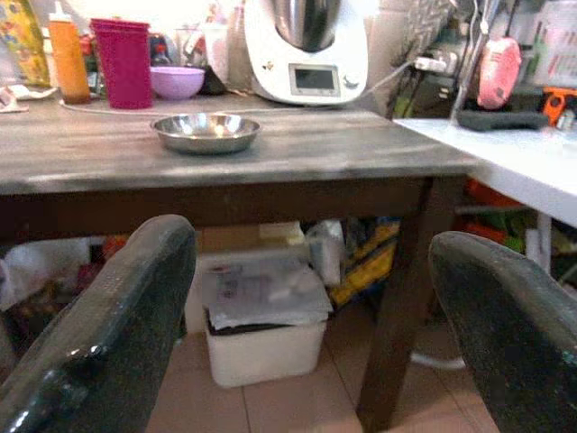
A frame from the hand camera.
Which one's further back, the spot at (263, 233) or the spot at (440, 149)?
spot at (263, 233)
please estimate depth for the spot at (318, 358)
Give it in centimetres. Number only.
109.1
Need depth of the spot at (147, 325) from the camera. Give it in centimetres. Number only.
6.8
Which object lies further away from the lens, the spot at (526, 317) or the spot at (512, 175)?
spot at (512, 175)
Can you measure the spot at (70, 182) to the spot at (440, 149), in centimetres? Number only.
54.1
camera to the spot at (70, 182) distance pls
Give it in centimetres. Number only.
40.0
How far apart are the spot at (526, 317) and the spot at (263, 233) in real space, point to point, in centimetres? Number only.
104.7
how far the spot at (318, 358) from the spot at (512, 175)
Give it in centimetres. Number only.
77.5
